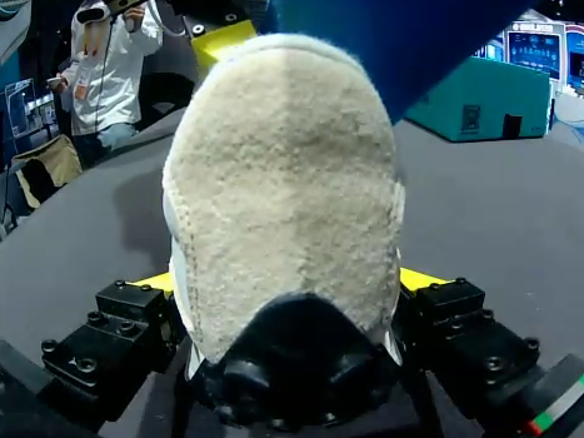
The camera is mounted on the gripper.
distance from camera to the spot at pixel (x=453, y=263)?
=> about 15.2 cm
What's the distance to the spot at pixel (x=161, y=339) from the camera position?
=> about 7.7 cm
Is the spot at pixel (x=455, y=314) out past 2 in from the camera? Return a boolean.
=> true
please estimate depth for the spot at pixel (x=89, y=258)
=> about 17.2 cm
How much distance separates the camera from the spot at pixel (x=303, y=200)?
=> about 5.5 cm
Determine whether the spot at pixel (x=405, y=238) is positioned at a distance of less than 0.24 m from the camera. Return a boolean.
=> true
